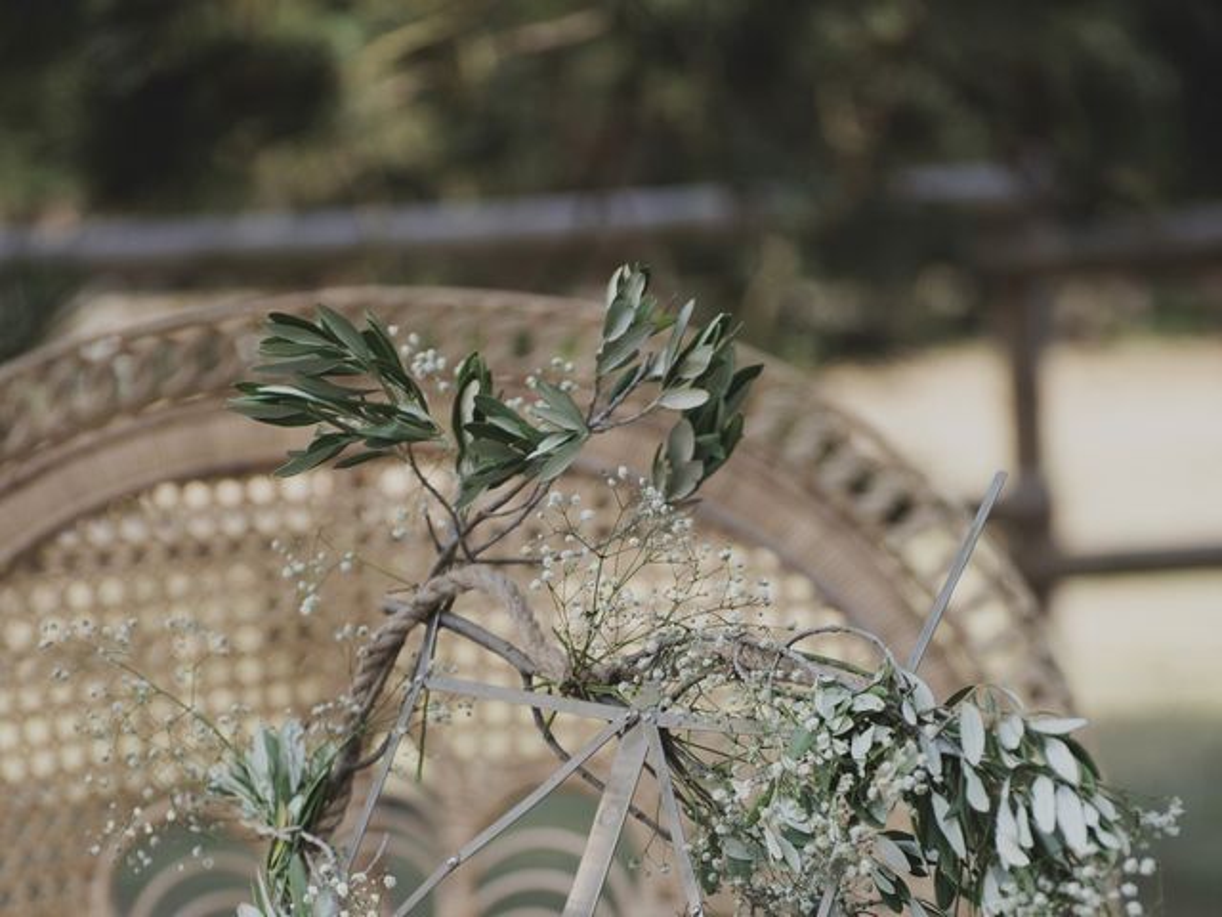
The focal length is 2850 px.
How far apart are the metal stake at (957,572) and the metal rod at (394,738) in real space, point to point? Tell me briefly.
About 33 centimeters.
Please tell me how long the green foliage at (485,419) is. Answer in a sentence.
It measures roughly 30 centimeters.
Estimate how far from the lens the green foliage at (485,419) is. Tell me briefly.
163 centimeters or so.
